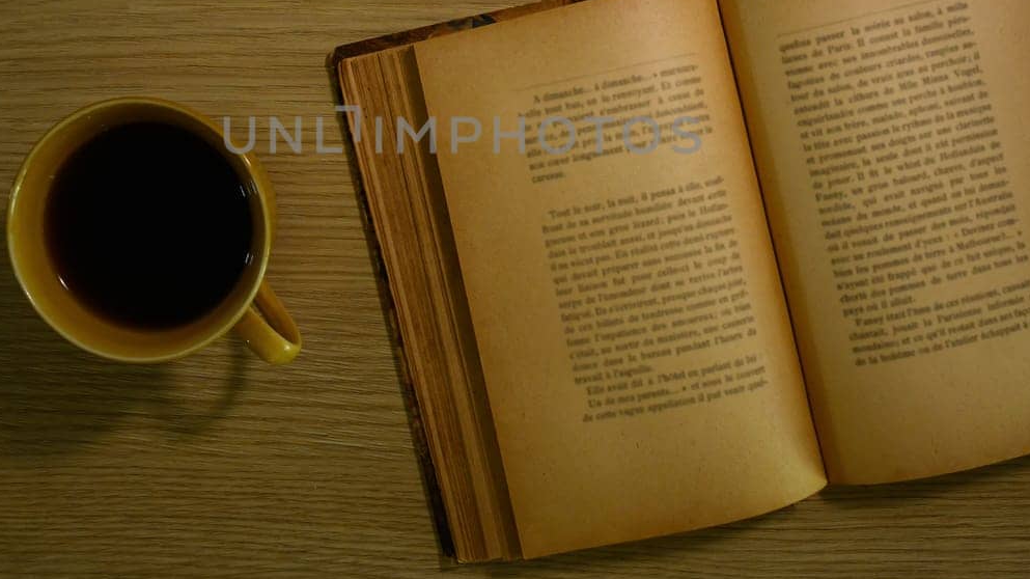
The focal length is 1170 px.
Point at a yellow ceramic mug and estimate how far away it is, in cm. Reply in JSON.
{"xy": [104, 331], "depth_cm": 34.2}
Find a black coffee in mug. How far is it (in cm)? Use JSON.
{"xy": [148, 224], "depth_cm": 36.2}
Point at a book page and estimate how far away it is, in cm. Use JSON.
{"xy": [950, 193], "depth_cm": 36.8}
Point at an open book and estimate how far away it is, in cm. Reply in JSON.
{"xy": [771, 227], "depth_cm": 37.5}
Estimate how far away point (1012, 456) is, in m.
0.366
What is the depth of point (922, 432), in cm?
36.7
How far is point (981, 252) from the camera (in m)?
0.368
